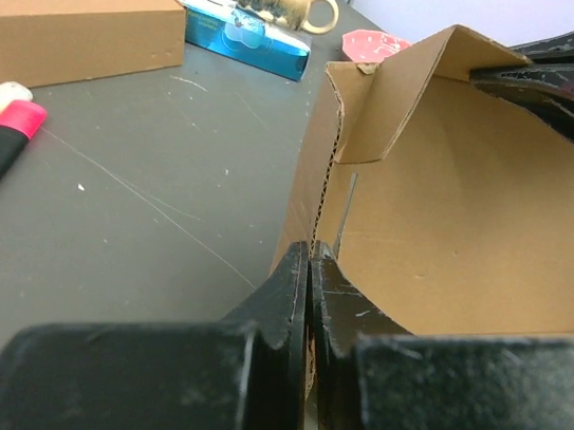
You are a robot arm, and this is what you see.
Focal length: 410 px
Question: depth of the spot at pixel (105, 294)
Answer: 26cm

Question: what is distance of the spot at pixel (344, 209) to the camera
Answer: 23cm

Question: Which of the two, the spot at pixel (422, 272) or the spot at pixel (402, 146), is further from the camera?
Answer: The spot at pixel (422, 272)

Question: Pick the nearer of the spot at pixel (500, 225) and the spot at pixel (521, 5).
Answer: The spot at pixel (500, 225)

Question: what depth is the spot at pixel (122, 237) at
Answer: 29cm

